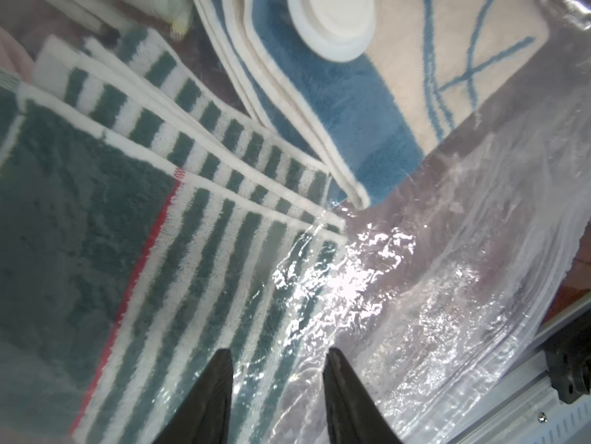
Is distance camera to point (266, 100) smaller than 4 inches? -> no
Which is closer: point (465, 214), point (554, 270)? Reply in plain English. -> That would be point (465, 214).
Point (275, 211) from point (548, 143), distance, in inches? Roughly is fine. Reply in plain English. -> Straight line: 11 inches.
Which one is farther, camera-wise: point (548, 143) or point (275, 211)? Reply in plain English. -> My answer is point (548, 143).
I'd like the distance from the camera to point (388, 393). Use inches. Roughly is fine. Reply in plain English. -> 9 inches, roughly.
